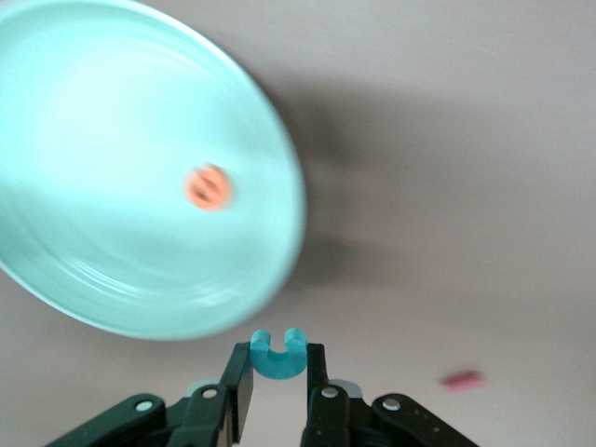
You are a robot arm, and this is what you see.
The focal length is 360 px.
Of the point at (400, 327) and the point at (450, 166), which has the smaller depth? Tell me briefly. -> That would be the point at (450, 166).
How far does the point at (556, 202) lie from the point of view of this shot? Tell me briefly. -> 0.216 m from the camera.
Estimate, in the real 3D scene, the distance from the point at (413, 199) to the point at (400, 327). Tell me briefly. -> That's roughly 0.100 m.
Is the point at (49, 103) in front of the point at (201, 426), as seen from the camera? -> Nope
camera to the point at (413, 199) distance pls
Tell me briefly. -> Its depth is about 0.219 m.
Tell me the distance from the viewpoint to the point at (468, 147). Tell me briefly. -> Depth: 0.204 m.
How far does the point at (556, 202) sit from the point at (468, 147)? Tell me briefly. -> ~0.067 m
